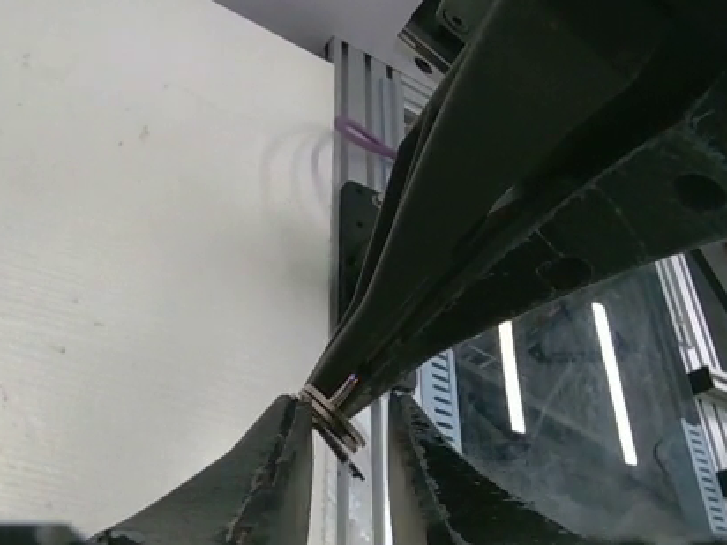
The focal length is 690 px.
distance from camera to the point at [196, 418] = 0.434 m
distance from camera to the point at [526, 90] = 0.111 m
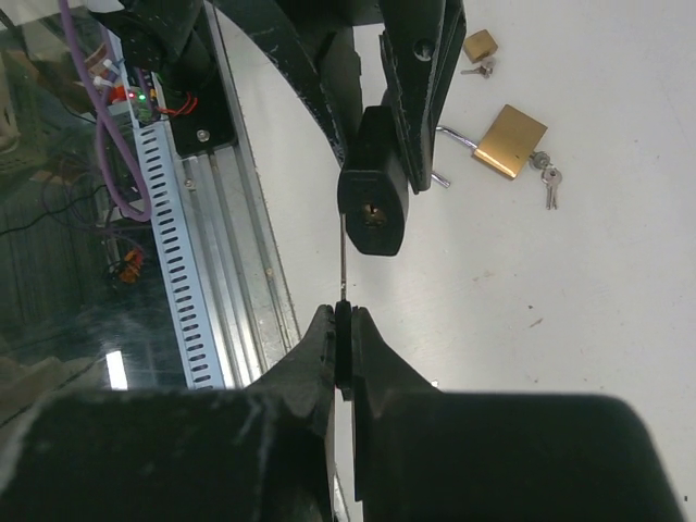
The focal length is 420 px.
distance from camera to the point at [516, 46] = 0.466 m
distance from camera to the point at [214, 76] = 0.480 m
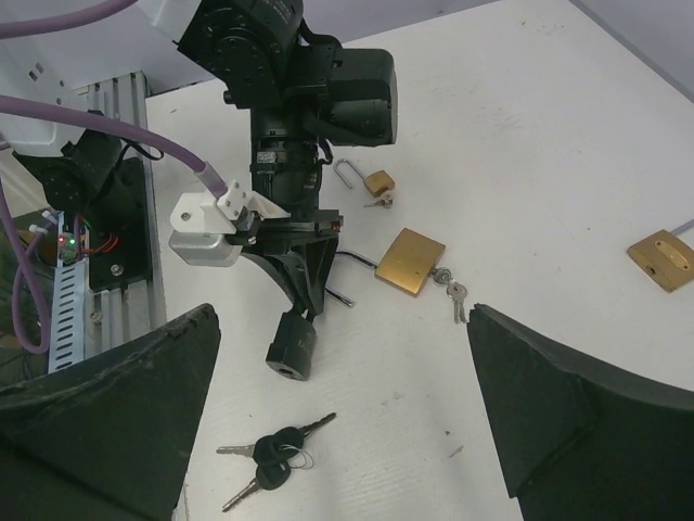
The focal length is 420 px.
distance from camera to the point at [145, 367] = 0.094 m
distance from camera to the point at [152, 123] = 0.621 m
